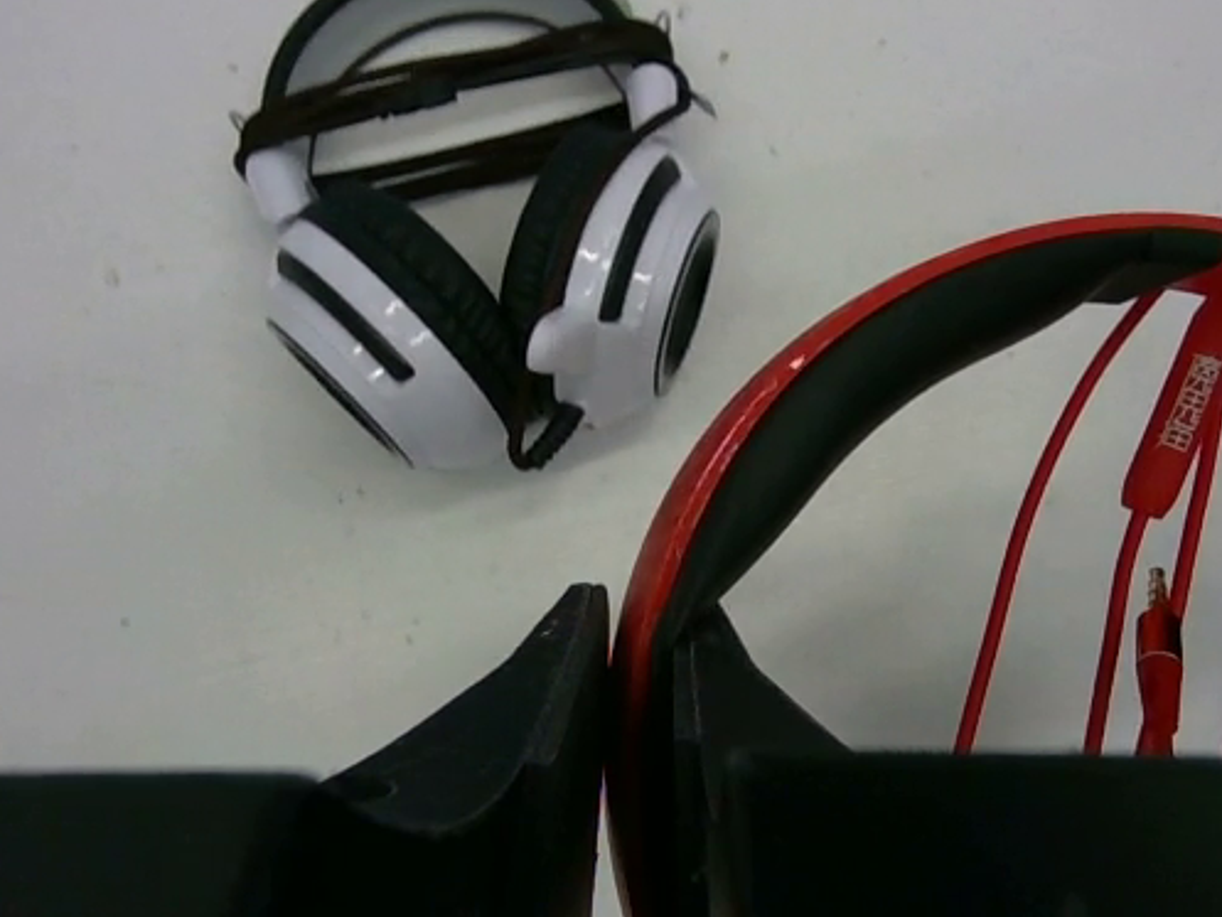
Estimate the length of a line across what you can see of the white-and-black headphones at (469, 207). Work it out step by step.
True span ~ 12.8 cm
Opposite edges: (279, 248), (683, 163)
Span in pixels = sqrt((683 - 279)**2 + (248 - 163)**2) = 413 px
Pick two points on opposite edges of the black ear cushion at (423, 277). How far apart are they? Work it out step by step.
True span ~ 7.9 cm
Opposite edges: (334, 188), (520, 374)
Span in pixels = sqrt((520 - 334)**2 + (374 - 188)**2) = 263 px
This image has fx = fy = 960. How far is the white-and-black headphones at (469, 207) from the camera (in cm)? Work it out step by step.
Depth = focal length * true span / span in pixels = 960 * 12.8 / 413 = 29.8 cm
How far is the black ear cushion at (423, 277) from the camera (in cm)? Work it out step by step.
Depth = focal length * true span / span in pixels = 960 * 7.9 / 263 = 28.8 cm
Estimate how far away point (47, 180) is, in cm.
36.8
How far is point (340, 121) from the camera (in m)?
0.323
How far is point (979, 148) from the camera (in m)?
0.408
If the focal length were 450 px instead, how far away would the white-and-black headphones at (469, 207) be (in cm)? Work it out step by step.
Depth = focal length * true span / span in pixels = 450 * 12.8 / 413 = 13.9 cm
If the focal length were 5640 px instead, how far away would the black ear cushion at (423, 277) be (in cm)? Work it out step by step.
Depth = focal length * true span / span in pixels = 5640 * 7.9 / 263 = 169.4 cm
